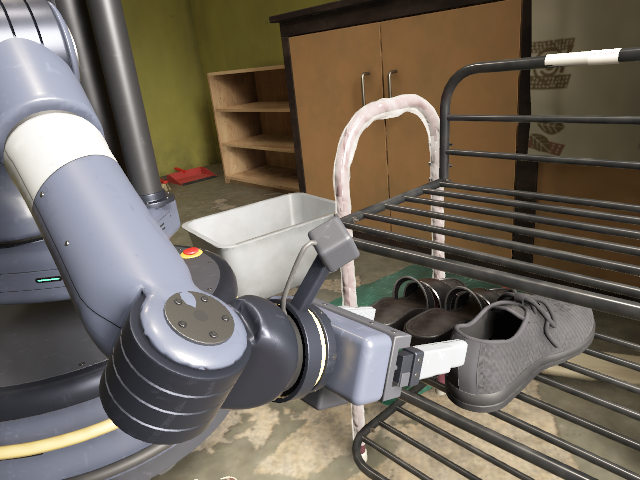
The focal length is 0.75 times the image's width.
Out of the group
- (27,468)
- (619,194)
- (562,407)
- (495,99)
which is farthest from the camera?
(495,99)

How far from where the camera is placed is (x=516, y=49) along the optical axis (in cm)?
112.1

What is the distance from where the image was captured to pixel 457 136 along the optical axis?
1305mm

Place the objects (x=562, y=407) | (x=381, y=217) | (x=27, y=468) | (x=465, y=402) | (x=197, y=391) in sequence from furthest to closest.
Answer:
(x=562, y=407), (x=27, y=468), (x=381, y=217), (x=465, y=402), (x=197, y=391)

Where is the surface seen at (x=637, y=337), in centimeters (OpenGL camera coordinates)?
(67.8, -20.8, -103.5)

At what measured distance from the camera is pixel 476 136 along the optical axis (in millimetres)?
1263

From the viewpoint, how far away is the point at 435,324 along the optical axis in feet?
2.077

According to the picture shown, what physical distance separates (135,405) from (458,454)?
2.227 ft

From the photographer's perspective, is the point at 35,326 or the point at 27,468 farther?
the point at 35,326

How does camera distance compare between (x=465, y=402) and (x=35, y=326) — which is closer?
(x=465, y=402)

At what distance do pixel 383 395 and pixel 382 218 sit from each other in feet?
1.071

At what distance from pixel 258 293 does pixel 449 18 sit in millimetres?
876

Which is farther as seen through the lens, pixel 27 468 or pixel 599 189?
pixel 599 189

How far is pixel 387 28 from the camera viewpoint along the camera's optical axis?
1365 mm

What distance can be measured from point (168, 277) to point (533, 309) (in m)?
0.454

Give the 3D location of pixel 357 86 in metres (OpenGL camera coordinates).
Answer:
(0.117, 0.479, -1.513)

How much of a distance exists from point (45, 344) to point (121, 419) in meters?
0.587

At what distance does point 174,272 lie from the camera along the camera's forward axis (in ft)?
0.939

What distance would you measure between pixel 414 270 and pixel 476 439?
68.0cm

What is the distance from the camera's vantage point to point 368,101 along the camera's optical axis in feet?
4.916

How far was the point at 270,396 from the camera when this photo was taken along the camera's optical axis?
12.16 inches

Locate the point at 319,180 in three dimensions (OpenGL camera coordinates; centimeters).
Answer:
(-0.2, 21.9, -178.8)

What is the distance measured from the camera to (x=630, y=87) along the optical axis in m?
0.955
